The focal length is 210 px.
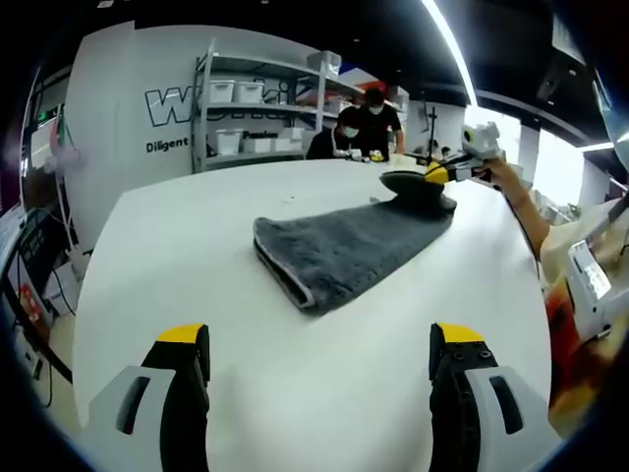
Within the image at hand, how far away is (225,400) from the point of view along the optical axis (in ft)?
0.333

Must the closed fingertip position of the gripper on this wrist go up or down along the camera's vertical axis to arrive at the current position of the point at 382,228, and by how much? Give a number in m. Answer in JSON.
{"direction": "up", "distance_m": 0.062}

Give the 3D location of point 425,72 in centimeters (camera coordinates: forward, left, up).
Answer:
(321.1, -247.5, 377.3)

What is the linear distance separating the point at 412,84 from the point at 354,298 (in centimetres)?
611.2

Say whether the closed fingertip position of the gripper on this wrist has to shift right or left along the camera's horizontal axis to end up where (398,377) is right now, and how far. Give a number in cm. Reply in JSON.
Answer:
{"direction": "right", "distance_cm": 6.6}

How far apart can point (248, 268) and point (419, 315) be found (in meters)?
0.205

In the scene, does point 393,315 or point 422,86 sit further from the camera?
point 422,86

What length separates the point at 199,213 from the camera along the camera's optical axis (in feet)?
1.282

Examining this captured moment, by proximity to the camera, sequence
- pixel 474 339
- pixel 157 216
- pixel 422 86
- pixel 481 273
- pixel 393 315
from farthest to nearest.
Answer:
pixel 422 86
pixel 157 216
pixel 481 273
pixel 393 315
pixel 474 339

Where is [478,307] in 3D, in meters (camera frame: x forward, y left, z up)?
(0.191, -0.200, -0.089)

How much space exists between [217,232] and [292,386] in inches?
10.89

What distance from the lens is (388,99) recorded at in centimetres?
423.5

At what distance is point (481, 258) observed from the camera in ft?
0.980

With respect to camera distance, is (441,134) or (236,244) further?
(441,134)

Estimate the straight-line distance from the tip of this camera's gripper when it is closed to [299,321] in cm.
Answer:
6.5

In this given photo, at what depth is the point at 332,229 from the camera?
307 mm

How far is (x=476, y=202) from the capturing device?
28.42 inches

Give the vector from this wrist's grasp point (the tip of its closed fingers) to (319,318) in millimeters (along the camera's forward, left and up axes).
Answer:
(62, -4, -27)

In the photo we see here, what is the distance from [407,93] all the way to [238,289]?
6230mm

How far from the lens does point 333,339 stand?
0.164m

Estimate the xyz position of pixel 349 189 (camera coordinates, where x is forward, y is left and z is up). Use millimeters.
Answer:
(627, -97, 143)

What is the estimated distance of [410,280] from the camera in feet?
0.794

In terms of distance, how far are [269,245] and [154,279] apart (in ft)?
0.533

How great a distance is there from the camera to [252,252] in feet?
0.916

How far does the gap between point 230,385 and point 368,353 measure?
0.371ft

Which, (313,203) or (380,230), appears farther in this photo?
(313,203)

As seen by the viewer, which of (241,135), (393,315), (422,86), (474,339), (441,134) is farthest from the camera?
(441,134)
